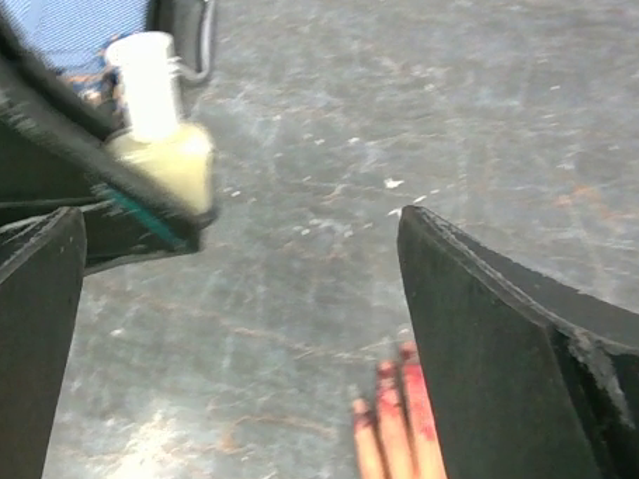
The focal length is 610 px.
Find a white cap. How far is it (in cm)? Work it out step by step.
Pixel: (139, 54)
Edge pixels: (134, 34), (168, 136)
Size in pixels = √((168 - 134)² + (136 - 34)²) = 108 px
True size ≈ 3.3 cm
Depth = focal length · true size / size in pixels = 610 · 3.3 / 108 = 18.6 cm
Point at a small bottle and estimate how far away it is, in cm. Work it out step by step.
Pixel: (163, 145)
Edge pixels: (159, 33), (159, 184)
Size in pixels = 184 - 33 = 151 px
True size ≈ 4.8 cm
Depth = focal length · true size / size in pixels = 610 · 4.8 / 151 = 19.4 cm
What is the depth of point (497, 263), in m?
0.105
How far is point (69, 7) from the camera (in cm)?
53.2
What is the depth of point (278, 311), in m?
0.422
